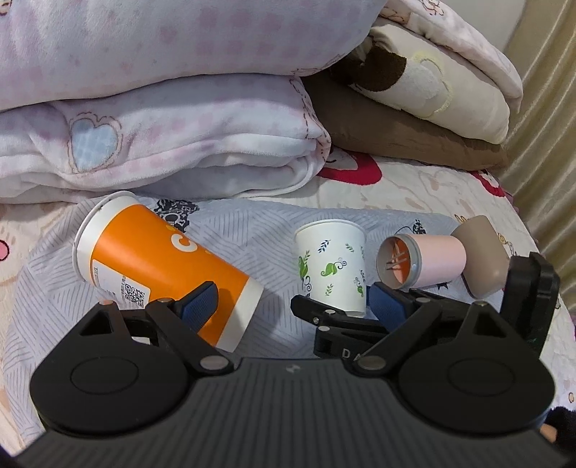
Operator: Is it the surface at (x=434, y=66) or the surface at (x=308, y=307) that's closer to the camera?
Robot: the surface at (x=308, y=307)
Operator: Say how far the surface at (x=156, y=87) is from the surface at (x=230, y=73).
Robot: 7.6 cm
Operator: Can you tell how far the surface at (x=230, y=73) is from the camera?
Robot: 23.8 cm
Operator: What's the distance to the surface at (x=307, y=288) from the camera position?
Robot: 21.3 cm
